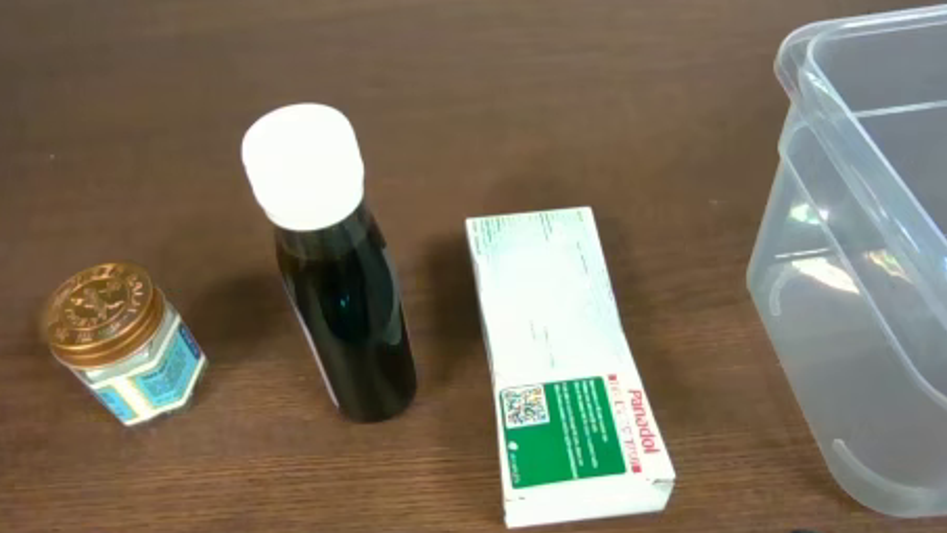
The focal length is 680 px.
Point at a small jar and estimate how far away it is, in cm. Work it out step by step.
Position in the image: (118, 333)
Endpoints: (72, 276), (172, 410)
Size in pixels = √((172 − 72)² + (410 − 276)²) = 167 px
Real size ≈ 5.9 cm
Depth = focal length × real size ÷ size in pixels = 680 × 5.9 ÷ 167 = 24.0 cm
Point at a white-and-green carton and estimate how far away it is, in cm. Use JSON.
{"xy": [586, 465], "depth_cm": 20.2}
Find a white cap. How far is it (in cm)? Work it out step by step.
Position in the image: (297, 149)
Endpoints: (287, 108), (321, 227)
Size in pixels = √((321 − 287)² + (227 − 108)²) = 124 px
Real size ≈ 3.4 cm
Depth = focal length × real size ÷ size in pixels = 680 × 3.4 ÷ 124 = 18.6 cm
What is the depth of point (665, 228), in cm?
29.7
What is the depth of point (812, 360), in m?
0.223
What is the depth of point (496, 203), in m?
0.317
